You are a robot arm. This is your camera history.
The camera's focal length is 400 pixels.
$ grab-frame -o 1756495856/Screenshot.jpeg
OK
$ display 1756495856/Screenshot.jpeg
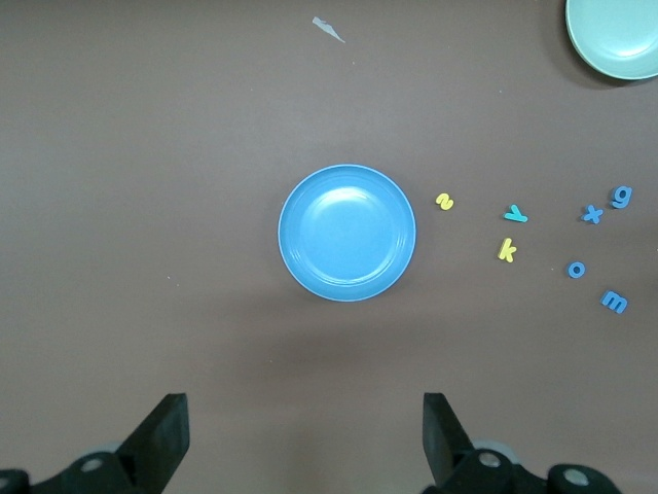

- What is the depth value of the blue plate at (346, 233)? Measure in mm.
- About 585 mm.
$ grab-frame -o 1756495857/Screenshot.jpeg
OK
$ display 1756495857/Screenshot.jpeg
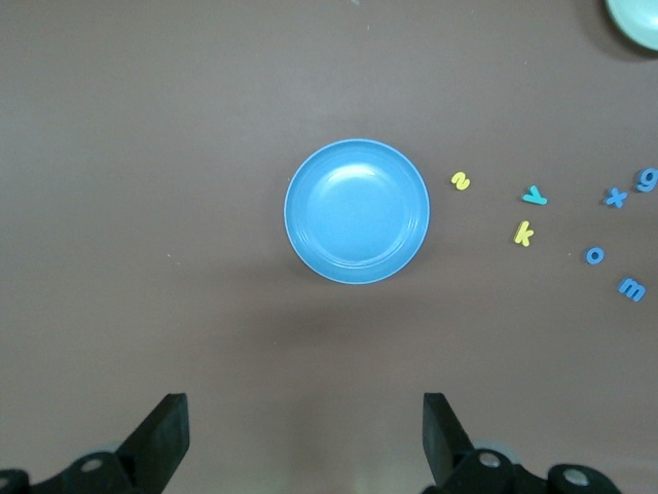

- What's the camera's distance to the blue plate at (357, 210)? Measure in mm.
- I'd say 554 mm.
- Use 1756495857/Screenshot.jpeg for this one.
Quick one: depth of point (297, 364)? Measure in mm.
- It's 604 mm away.
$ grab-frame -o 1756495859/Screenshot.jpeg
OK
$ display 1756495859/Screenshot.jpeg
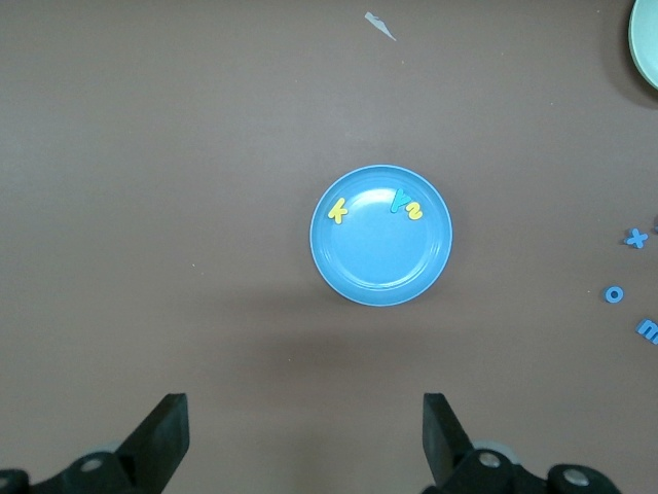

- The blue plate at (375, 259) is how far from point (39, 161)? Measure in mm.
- Looks like 505 mm.
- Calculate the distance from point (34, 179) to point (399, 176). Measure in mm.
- I get 526 mm.
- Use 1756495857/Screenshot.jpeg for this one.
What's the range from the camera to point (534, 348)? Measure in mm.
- Roughly 606 mm from the viewpoint.
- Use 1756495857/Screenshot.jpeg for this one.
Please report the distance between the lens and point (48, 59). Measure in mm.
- Somewhere near 518 mm.
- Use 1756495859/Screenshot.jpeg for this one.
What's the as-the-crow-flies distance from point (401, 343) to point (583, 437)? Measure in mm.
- It comes to 321 mm.
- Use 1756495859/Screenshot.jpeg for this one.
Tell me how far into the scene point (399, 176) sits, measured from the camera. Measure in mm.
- It's about 551 mm away.
